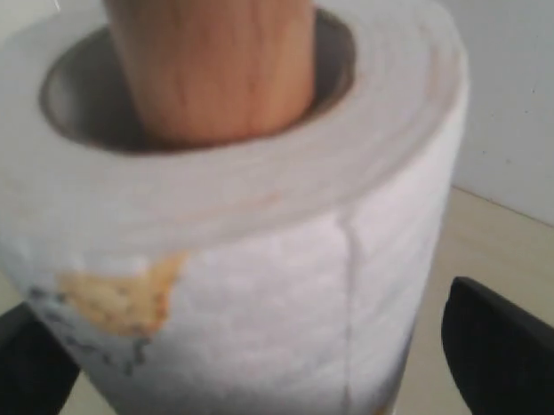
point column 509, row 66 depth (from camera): 327 millimetres
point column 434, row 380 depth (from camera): 304 millimetres
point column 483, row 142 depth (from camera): 381 millimetres
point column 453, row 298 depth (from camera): 118 millimetres
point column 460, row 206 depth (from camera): 412 millimetres
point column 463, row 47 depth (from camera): 339 millimetres
